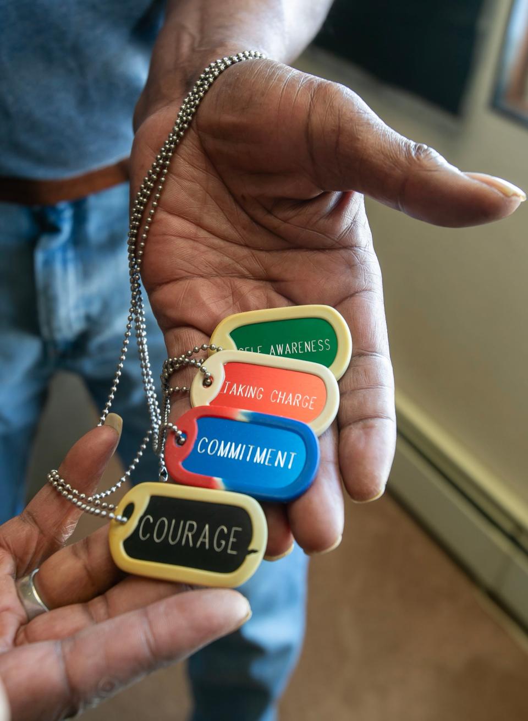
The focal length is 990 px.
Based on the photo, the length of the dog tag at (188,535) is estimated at 5.1 cm.
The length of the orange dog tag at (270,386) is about 5.3 cm.
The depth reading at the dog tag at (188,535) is 32.6 cm.
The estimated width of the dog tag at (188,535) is 3.1 cm.
